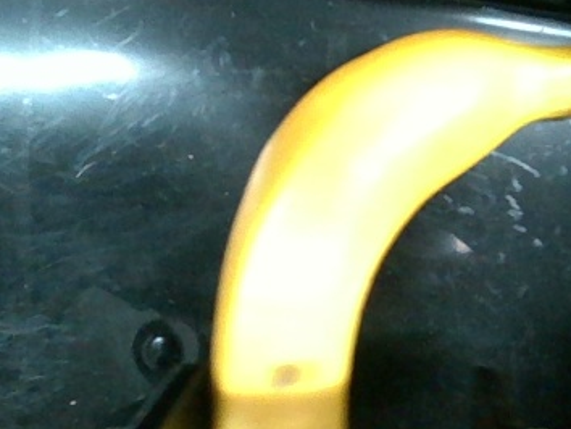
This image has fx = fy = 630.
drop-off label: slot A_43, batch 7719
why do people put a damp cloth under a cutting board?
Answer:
It stops the board from sliding around while you chop.
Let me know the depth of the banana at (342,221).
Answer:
141 millimeters
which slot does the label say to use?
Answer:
slot A_43
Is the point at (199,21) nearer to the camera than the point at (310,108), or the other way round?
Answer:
the point at (310,108)
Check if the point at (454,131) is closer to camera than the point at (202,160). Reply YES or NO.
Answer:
YES
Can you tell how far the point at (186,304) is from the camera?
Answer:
184 millimeters
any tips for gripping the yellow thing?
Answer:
Grip it gently around the middle of the curve so you don't squash or dent it.
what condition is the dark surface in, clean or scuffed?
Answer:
scuffed and scratched
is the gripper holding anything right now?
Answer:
I can't tell, since no gripper fingers are clearly visible in this view.
